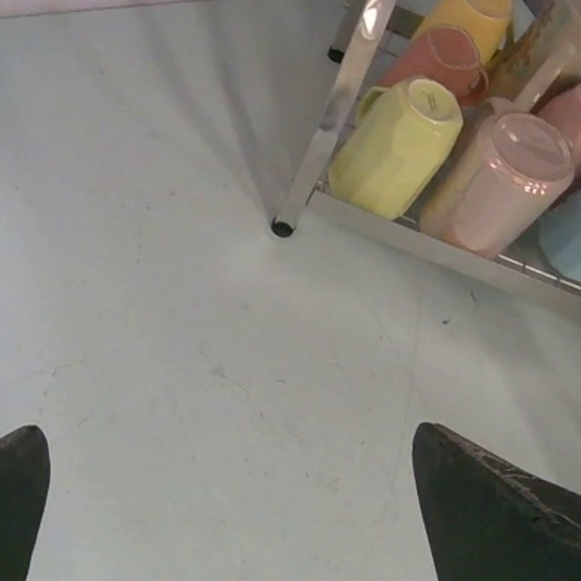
Width across the mug near x=394, y=152, please. Give it in inches.
2.9 inches
What's the spatial distance between the yellow cup near x=486, y=30 and the mug near x=394, y=152? Give it in inches.
7.5 inches
what depth is the yellow cup near x=486, y=30 at
Give it in inches.
23.5 inches
the depth at the mug near x=394, y=152? Give it in inches.
20.6 inches
